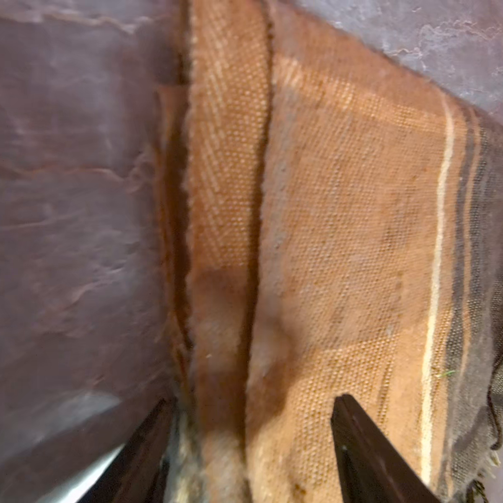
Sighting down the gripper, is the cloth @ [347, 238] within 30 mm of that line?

No

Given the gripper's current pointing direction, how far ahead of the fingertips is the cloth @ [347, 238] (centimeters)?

3.4 cm in the pointing direction.

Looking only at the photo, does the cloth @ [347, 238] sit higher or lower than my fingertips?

The cloth @ [347, 238] is higher in the photo.

